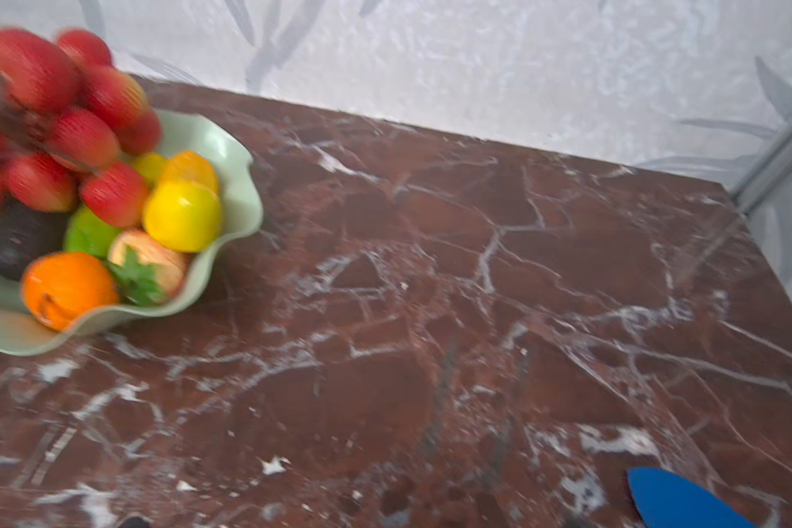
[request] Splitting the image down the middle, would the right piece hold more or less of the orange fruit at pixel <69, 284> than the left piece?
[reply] Less
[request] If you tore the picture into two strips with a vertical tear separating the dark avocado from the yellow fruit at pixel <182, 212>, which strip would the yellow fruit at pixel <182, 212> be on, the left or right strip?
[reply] Right
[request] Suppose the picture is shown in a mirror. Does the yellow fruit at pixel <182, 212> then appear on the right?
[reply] Yes
